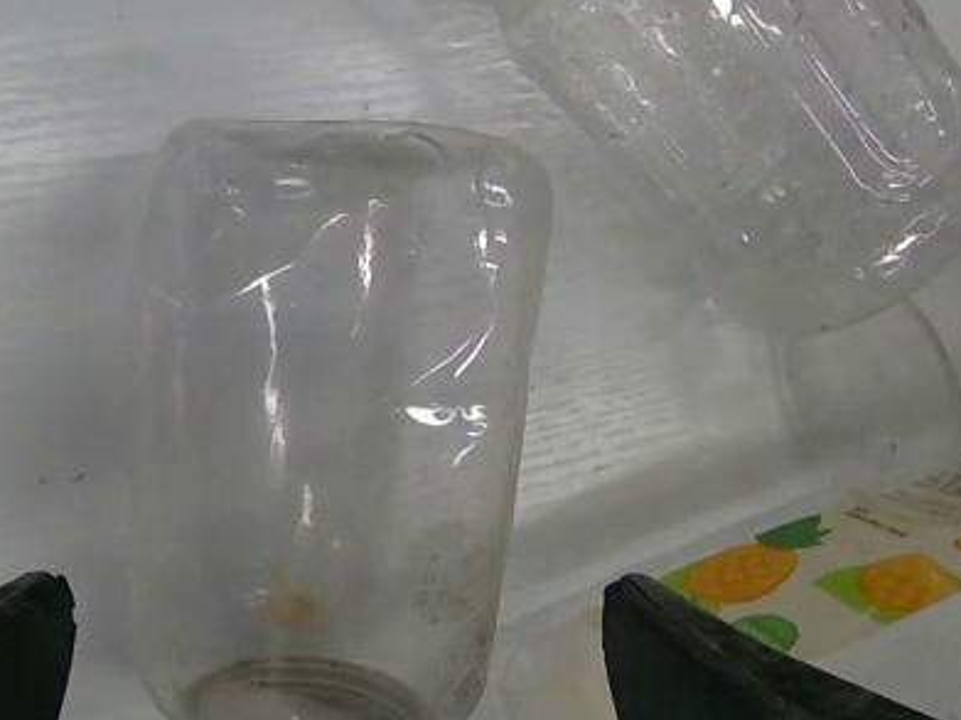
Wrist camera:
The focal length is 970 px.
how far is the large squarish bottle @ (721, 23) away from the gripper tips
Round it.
Around 13 centimetres.

